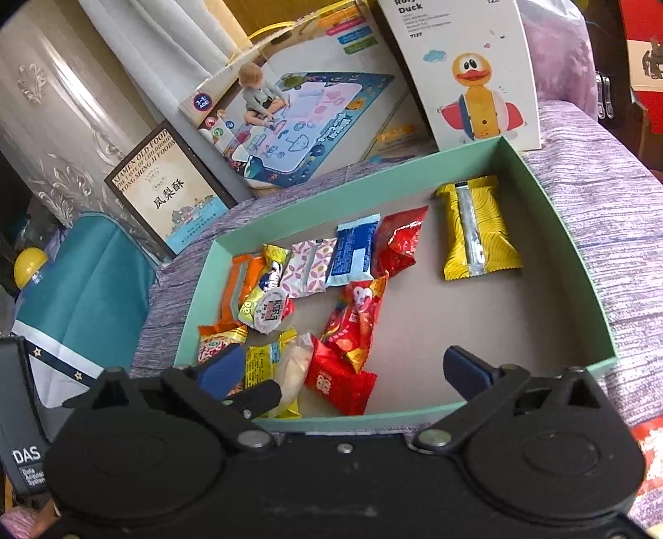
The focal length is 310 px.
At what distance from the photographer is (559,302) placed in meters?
0.201

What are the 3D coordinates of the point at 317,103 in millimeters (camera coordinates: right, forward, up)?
(-36, 378, 232)

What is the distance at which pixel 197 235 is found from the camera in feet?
1.772

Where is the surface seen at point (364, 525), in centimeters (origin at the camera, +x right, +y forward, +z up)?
(0.3, 3.5, -3.8)

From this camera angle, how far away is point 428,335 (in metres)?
0.243

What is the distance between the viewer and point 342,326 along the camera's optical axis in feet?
0.821

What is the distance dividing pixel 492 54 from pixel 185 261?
56.9cm

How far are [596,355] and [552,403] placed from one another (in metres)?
0.141

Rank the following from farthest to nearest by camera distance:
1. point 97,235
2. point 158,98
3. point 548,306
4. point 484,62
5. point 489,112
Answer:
point 97,235 > point 158,98 > point 489,112 > point 484,62 > point 548,306

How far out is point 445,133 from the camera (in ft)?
1.098

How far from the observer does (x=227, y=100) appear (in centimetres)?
36.9

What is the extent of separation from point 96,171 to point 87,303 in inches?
9.96

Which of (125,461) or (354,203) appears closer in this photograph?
(125,461)

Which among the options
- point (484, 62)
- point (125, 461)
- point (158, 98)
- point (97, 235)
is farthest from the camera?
point (97, 235)

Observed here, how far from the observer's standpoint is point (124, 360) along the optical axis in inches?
17.96

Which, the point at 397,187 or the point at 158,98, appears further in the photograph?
the point at 158,98

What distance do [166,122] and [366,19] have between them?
1.197 feet

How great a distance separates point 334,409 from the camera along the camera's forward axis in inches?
9.15

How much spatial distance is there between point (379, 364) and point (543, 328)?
0.452 ft

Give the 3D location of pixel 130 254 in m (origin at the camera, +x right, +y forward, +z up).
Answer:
(-0.446, 0.530, 0.037)

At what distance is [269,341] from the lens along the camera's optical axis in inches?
12.33

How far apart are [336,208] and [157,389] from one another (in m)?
0.299

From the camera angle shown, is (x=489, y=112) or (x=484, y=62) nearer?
(x=484, y=62)
